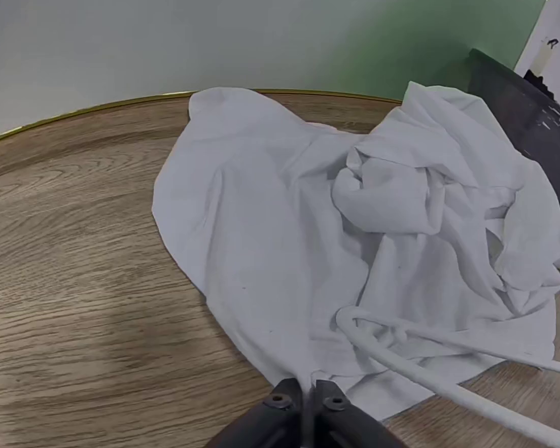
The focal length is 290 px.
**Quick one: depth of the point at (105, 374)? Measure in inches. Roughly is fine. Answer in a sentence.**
The point at (105, 374) lies at roughly 5 inches from the camera.

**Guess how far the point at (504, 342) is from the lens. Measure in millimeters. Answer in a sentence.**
The range from the camera to the point at (504, 342) is 151 millimeters.

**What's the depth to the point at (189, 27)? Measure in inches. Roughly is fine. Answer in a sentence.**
The point at (189, 27) has a depth from the camera of 11 inches.

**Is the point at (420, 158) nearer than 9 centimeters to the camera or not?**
No

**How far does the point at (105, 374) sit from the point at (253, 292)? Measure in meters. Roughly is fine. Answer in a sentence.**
Measured point to point, the point at (253, 292) and the point at (105, 374) are 0.10 meters apart.

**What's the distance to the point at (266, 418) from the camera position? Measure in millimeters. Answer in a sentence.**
The distance from the camera to the point at (266, 418) is 72 millimeters.

